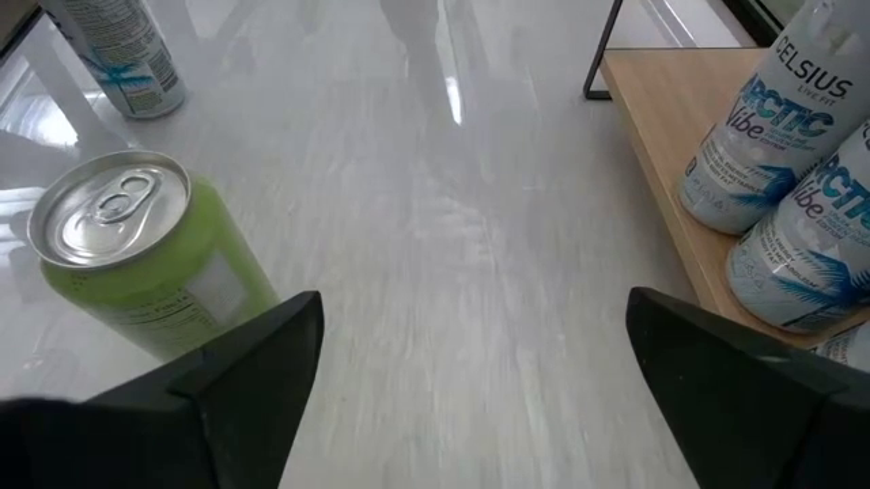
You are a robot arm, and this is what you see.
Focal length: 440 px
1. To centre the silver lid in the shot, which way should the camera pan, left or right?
left
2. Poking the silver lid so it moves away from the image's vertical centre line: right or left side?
right
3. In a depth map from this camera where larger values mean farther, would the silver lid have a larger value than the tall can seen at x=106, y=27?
no
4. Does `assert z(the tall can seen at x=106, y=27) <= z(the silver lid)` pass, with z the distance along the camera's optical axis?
no
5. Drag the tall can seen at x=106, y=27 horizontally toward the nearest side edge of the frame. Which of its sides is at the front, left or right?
left
